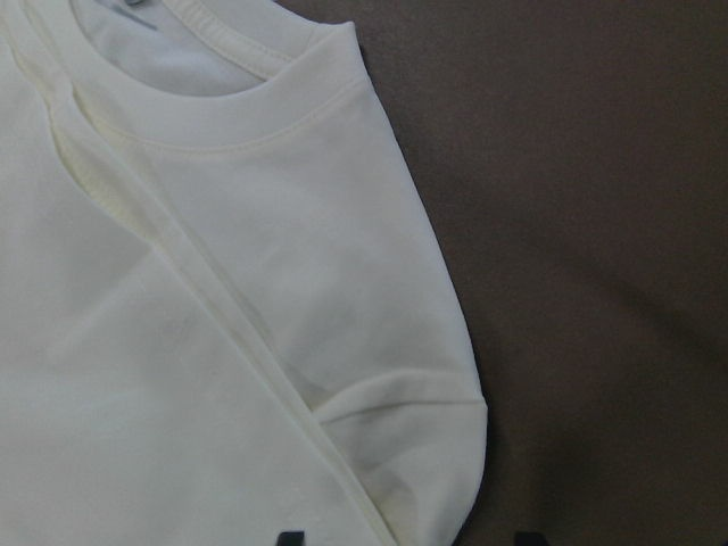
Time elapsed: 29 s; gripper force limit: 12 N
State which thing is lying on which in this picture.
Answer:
The white shirt is lying on a dark brown surface.
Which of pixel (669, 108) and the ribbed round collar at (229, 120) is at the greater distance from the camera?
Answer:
The ribbed round collar at (229, 120).
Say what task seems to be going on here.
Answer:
folding clothing
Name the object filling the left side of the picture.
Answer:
a white T-shirt
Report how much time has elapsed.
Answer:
29 s
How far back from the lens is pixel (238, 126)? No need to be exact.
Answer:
20 cm.
